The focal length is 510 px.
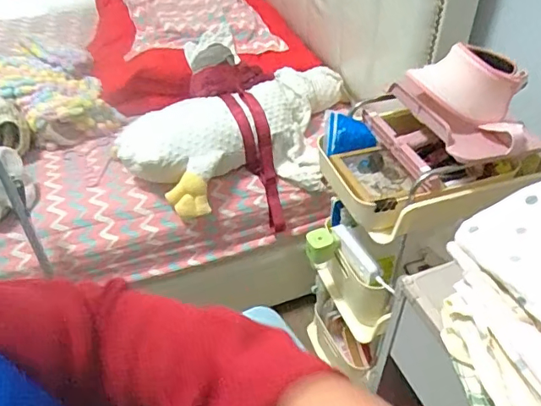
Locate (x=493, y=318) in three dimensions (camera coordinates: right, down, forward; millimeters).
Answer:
(262, 136, 600)

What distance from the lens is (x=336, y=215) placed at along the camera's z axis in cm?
126.5

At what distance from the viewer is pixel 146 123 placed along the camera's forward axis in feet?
4.770

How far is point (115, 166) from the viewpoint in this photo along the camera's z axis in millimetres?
1333

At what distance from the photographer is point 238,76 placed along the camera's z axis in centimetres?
146.4

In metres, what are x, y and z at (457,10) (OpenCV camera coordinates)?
(0.444, -0.456, 1.210)

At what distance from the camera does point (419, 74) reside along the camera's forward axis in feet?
3.294

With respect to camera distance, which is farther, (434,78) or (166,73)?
(166,73)

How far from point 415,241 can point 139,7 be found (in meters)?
1.369

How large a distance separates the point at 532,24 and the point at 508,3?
118 mm

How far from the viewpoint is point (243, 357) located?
0.247 metres

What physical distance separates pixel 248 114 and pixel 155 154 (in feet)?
0.855

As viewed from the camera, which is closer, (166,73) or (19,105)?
(19,105)

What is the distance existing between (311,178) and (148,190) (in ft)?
1.443

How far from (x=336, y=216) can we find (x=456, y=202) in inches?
15.15

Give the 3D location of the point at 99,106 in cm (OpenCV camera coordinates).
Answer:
(-49.1, -27.5, 146.4)

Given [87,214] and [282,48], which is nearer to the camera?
[87,214]

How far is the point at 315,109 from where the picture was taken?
150.5 cm

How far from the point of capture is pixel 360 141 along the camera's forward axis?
1087 millimetres

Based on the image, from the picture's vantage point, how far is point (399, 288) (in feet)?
2.549

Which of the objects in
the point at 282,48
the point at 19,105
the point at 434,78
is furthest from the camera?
the point at 282,48

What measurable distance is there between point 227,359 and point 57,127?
133.1cm

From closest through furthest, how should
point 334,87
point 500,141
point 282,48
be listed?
point 500,141, point 334,87, point 282,48
